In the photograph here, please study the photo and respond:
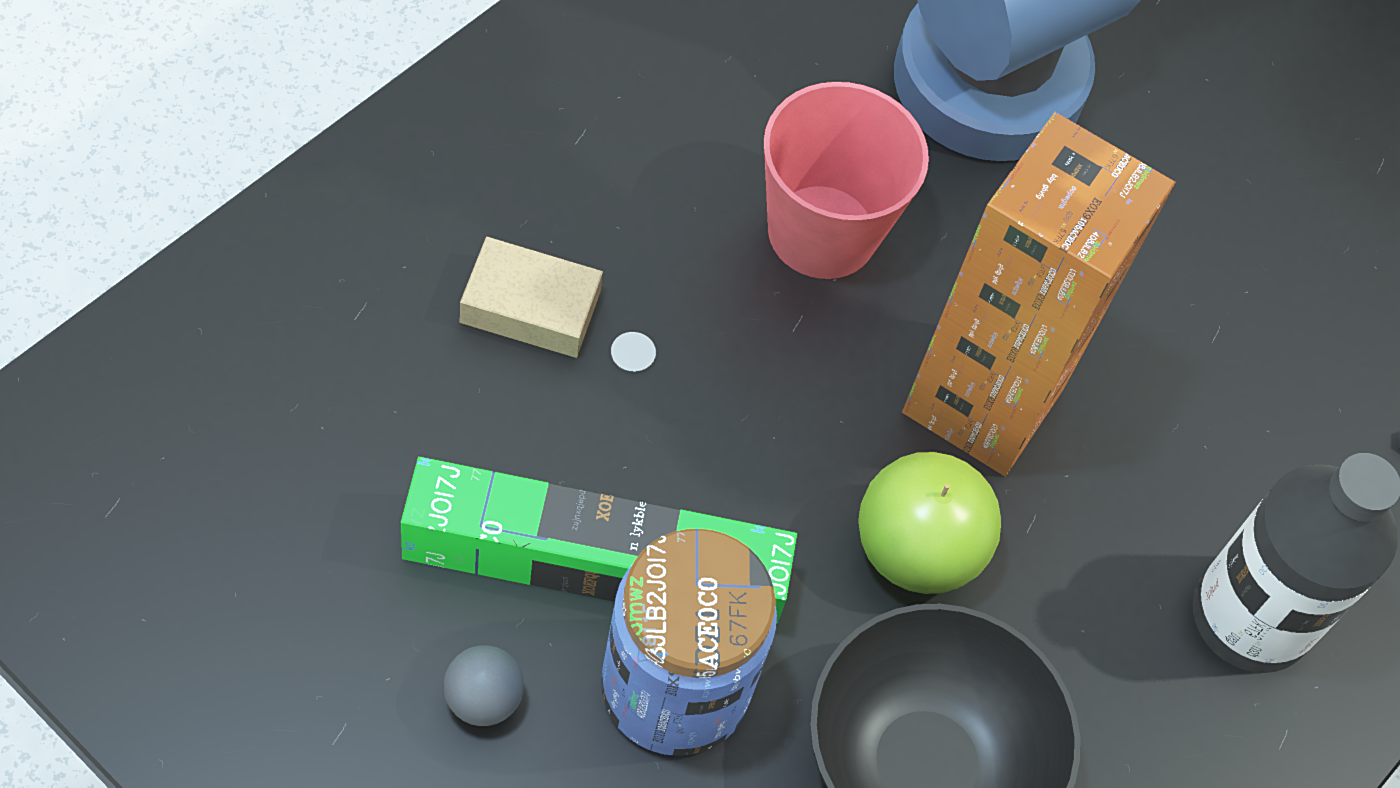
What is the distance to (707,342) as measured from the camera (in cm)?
119.7

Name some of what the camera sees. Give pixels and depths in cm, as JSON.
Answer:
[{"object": "box", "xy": [1034, 290], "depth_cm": 103.3}]

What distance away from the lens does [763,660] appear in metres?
1.010

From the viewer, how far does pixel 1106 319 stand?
1233mm

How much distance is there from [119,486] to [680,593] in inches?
12.70

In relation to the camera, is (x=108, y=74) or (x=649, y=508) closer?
(x=649, y=508)

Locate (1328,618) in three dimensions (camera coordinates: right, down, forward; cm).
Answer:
(31.5, 11.3, 107.5)

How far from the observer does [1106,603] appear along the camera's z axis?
45.18 inches

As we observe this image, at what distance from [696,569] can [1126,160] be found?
28.3 centimetres

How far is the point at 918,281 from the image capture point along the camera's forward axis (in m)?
1.231

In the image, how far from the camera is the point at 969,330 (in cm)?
109.0

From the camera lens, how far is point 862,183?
1237 mm

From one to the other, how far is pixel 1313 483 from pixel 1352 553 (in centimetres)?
3.8

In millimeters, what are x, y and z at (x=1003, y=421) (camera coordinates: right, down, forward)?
(161, 15, 1136)

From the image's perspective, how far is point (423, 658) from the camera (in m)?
1.091

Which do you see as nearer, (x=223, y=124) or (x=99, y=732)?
(x=99, y=732)

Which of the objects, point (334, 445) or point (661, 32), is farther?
point (661, 32)

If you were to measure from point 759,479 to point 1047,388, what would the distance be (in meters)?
0.168
